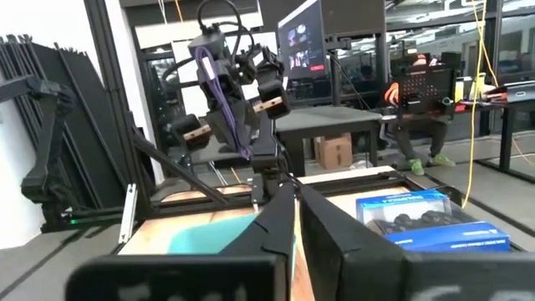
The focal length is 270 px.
**Question:** By how much, and which way, is the blue box at <426, 225> off to the side of the gripper? (in centimetres) Answer in JSON. Count right as positive.
**Answer:** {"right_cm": 25.0}

**Question:** vertical offset, wrist-cam image, gripper line to the blue box at <426, 225>
(in centimetres) Answer in JSON. Positive means down.
**Answer:** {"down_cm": 22.3}

**Question:** how far do I still have to push forward to be even with the blue box at <426, 225>
(in centimetres) Answer in JSON.
**Answer:** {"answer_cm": 28.3}

